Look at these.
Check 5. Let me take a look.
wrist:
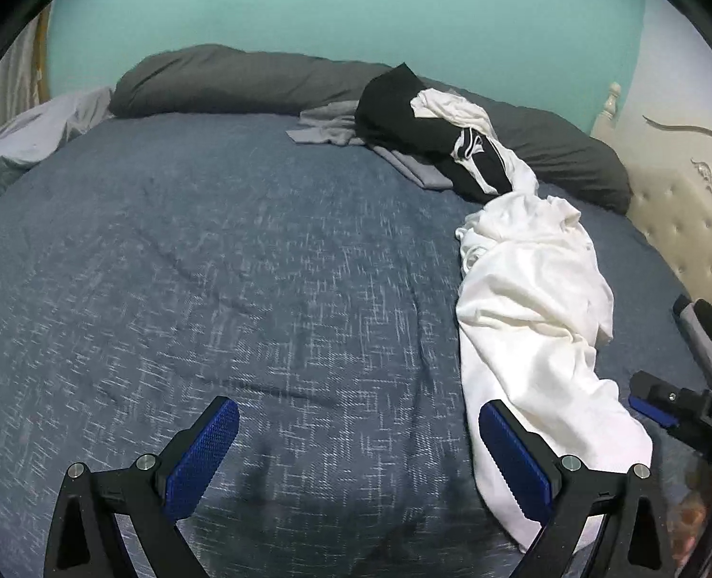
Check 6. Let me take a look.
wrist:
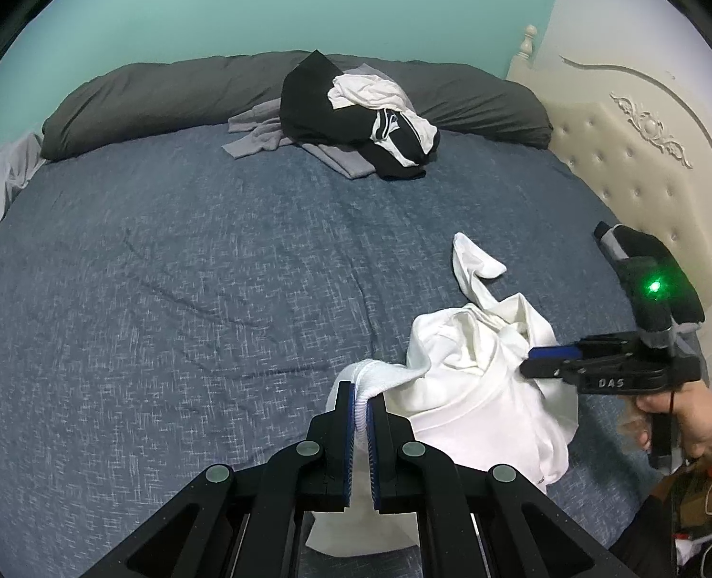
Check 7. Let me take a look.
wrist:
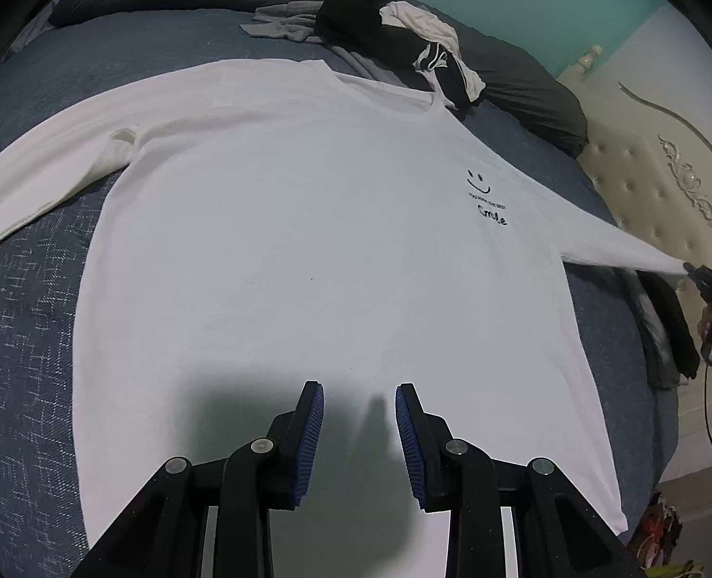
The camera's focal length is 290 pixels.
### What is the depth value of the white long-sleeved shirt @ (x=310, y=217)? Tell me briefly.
It's about 202 mm away.

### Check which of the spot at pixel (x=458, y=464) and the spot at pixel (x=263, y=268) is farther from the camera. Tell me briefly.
The spot at pixel (x=263, y=268) is the more distant one.

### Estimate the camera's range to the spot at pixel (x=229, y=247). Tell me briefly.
Its depth is about 165 mm.

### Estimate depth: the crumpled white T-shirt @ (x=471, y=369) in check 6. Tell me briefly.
Approximately 220 mm.

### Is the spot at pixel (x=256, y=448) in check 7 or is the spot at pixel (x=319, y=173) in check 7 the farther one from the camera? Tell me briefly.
The spot at pixel (x=319, y=173) in check 7, by depth.

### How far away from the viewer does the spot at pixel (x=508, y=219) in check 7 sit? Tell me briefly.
I'd estimate 337 mm.

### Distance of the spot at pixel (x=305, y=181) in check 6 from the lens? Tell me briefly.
That's 521 mm.

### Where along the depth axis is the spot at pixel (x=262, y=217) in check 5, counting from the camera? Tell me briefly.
Approximately 304 mm.

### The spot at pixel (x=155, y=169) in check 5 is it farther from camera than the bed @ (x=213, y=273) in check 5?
yes

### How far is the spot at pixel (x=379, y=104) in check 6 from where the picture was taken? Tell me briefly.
The spot at pixel (x=379, y=104) in check 6 sits about 603 mm away.

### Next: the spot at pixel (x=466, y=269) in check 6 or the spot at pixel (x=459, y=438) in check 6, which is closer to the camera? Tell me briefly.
The spot at pixel (x=459, y=438) in check 6.

